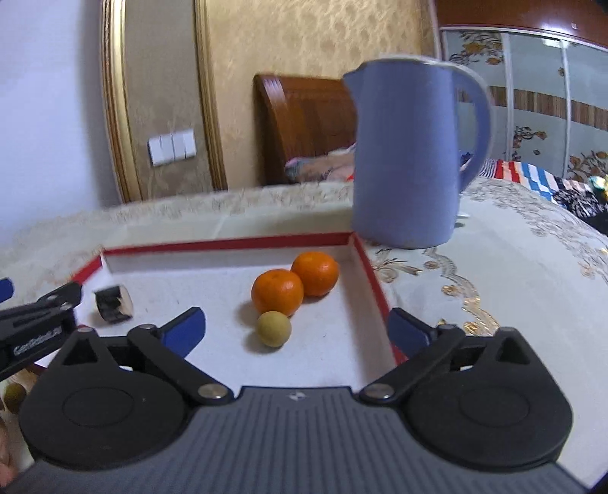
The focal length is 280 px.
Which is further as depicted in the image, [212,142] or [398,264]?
[212,142]

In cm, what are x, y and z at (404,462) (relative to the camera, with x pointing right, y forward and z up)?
(1.9, 3.5, -3.9)

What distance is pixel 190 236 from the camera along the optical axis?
1.361 ft

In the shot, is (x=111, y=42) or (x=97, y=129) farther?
(x=97, y=129)

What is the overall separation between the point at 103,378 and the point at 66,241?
1.927ft

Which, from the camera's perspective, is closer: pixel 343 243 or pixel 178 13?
pixel 343 243

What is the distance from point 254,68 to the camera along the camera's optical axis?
1090mm

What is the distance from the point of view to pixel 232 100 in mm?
1068

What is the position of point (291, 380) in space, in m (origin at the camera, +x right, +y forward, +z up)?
(-0.003, 0.179, -0.097)

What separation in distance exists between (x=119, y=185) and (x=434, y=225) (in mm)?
925

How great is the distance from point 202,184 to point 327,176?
0.480 metres

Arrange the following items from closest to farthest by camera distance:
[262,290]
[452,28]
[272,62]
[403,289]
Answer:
1. [262,290]
2. [403,289]
3. [272,62]
4. [452,28]

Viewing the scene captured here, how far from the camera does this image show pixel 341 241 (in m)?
0.304

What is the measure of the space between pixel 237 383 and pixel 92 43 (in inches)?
45.23

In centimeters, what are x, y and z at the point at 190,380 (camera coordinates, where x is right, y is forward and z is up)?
(-2.6, 6.0, -3.4)

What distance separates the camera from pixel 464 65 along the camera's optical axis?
2.516 meters

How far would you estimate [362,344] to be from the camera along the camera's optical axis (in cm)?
20.3

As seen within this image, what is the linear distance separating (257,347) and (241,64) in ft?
3.947

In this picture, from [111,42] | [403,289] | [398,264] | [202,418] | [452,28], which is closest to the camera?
[202,418]

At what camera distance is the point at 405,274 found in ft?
0.919

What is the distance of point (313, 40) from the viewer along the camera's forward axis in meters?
1.267

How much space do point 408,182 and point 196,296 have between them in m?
0.268

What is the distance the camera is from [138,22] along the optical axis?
656mm
